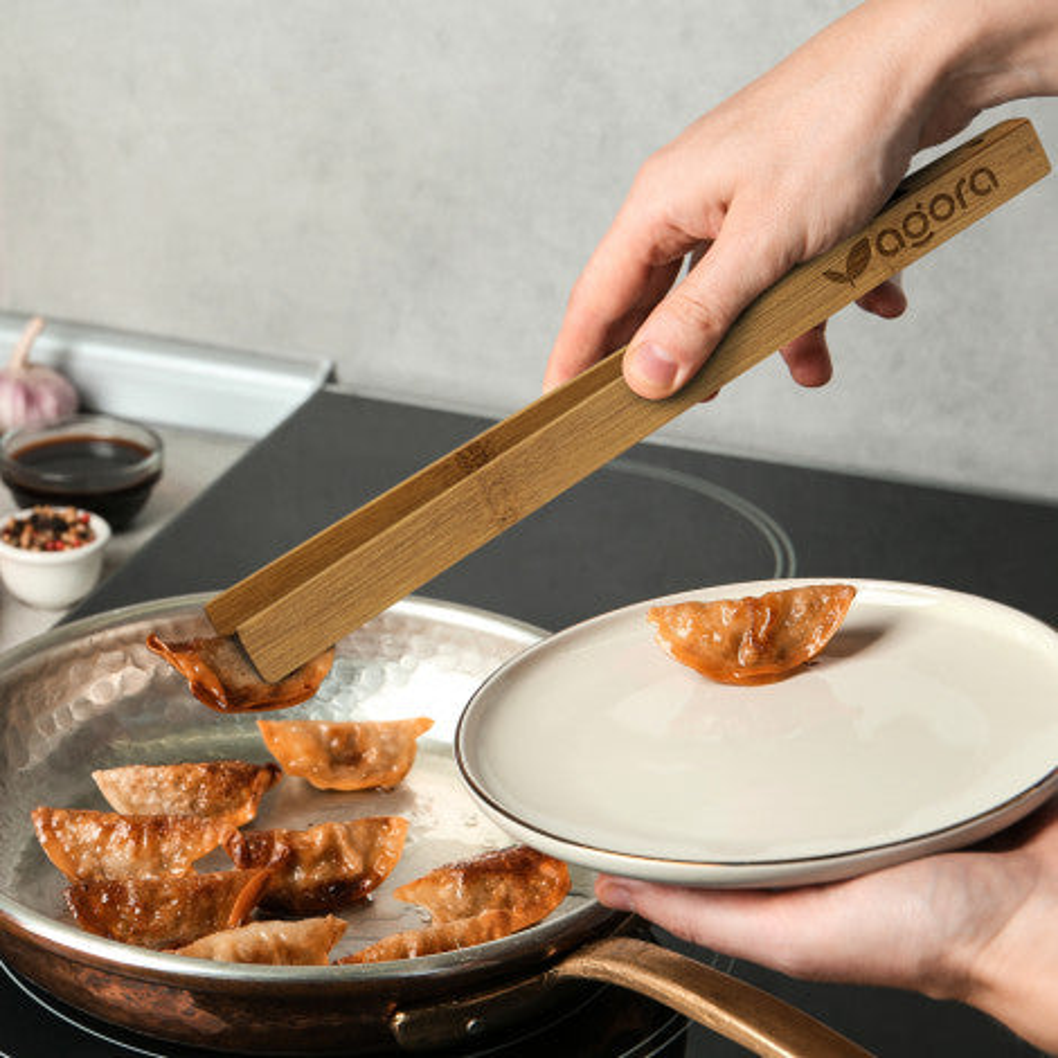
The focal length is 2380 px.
Question: What's the z-distance of the bamboo tongs near (590,424) from the camera? In centimeters, please. Format: JSON
Answer: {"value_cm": 72.5}

Question: Planning a pinch grasp on the bamboo tongs near (590,424): how wide is it? In centimeters, please. Format: JSON
Answer: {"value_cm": 2.5}

Question: Let me know the length of the bamboo tongs near (590,424). In centimeters, please. Format: JSON
Answer: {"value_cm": 29.0}

